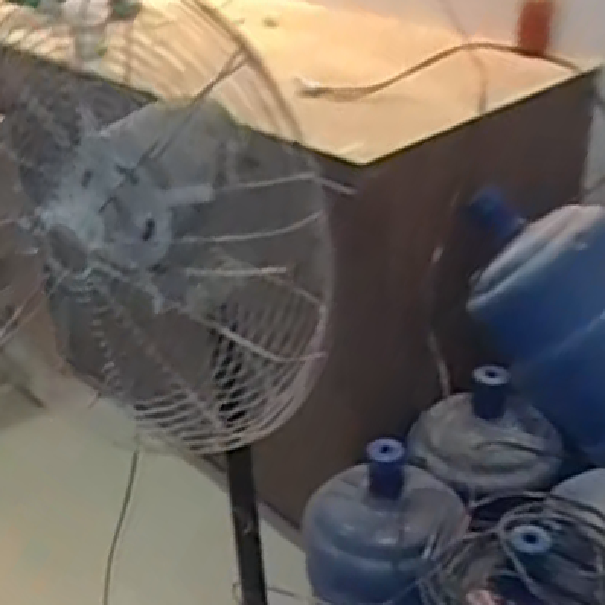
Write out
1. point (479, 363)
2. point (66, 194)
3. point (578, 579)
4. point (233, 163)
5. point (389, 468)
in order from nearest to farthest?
point (66, 194) < point (233, 163) < point (578, 579) < point (389, 468) < point (479, 363)

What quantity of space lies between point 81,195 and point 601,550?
873mm

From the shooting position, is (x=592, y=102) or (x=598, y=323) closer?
(x=598, y=323)

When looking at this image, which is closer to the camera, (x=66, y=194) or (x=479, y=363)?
(x=66, y=194)

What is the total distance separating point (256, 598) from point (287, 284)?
519 millimetres

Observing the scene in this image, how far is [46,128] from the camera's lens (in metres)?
1.020

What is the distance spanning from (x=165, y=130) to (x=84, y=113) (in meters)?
0.091

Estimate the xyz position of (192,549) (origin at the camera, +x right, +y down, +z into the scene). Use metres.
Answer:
(-0.179, 0.406, 1.536)

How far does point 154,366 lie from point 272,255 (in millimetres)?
174

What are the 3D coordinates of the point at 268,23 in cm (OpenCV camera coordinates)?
(-8.2, -62.2, 225.7)

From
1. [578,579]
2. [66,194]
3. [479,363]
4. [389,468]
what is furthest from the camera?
[479,363]

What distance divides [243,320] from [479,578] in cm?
65.7

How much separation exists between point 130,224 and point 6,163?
0.202m

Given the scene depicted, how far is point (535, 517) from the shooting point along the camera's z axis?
1.392 meters

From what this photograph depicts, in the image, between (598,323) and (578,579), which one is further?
(598,323)

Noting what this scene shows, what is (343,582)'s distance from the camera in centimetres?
146.4

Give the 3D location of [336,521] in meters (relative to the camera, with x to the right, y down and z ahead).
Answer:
(0.053, 0.343, 1.483)

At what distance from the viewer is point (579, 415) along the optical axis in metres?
1.568

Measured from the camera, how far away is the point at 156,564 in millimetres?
1529

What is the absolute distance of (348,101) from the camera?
1659 mm

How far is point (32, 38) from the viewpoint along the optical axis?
1953 millimetres

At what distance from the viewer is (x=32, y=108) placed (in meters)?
1.020

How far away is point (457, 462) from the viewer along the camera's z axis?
155.9 cm
